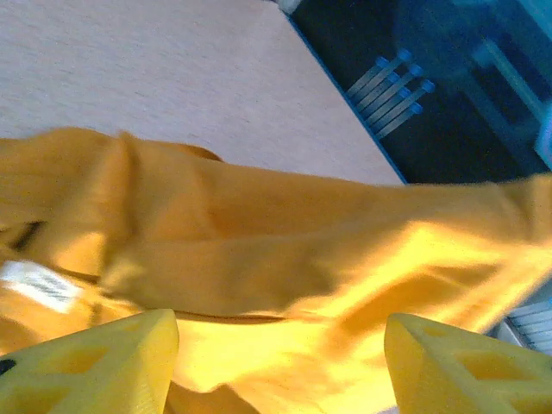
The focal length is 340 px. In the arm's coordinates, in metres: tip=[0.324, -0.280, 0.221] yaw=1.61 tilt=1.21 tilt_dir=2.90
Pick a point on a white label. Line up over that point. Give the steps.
White label: pixel (31, 279)
Spot straight below the gripper: (106, 403)
Error right in the image ≈ -0.069 m
Error up in the image ≈ 0.048 m
Image right, in the arm's axes = (cos(yaw), sin(yaw)) = (cos(1.61), sin(1.61)) = (-0.039, 0.999)
Image up, in the arm's axes = (-sin(yaw), cos(yaw)) = (-0.999, -0.039)
Move = error right · image right + error up · image up = -0.069 · (-0.039, 0.999) + 0.048 · (-0.999, -0.039) = (-0.045, -0.071) m
New position = tip + move = (0.324, -0.280) + (-0.045, -0.071) = (0.279, -0.351) m
Distance to move = √((-0.045)² + (-0.071)²) = 0.084 m
Already lined up (within 0.02 m)? 0.084 ≥ 0.02, so no
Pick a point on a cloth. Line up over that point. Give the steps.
Cloth: pixel (282, 271)
Spot straight below the gripper: (106, 403)
Error right in the image ≈ 0.032 m
Error up in the image ≈ 0.045 m
Image right, in the arm's axes = (cos(yaw), sin(yaw)) = (cos(1.61), sin(1.61)) = (-0.039, 0.999)
Image up, in the arm's axes = (-sin(yaw), cos(yaw)) = (-0.999, -0.039)
Move = error right · image right + error up · image up = 0.032 · (-0.039, 0.999) + 0.045 · (-0.999, -0.039) = (-0.046, 0.030) m
New position = tip + move = (0.324, -0.280) + (-0.046, 0.030) = (0.278, -0.250) m
Distance to move = √((-0.046)² + 0.030²) = 0.055 m
Already lined up (within 0.02 m)? 0.055 ≥ 0.02, so no
